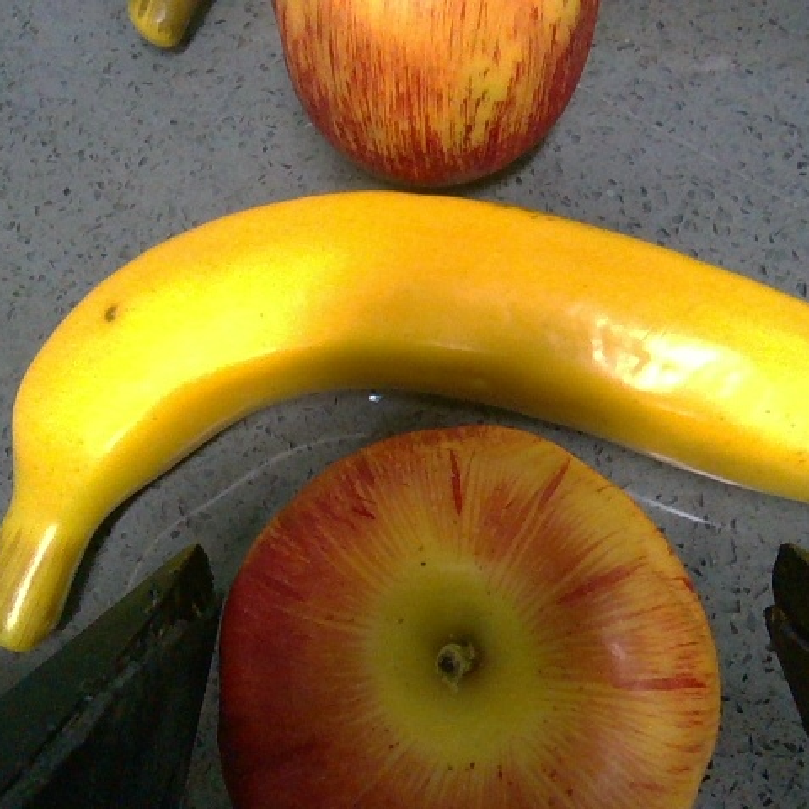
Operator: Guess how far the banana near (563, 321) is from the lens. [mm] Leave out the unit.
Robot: 123
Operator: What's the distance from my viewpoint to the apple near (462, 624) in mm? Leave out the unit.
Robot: 81
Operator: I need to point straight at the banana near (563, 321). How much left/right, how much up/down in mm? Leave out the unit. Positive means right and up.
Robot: [+17, +23]
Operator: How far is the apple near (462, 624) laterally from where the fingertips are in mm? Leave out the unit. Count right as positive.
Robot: -4
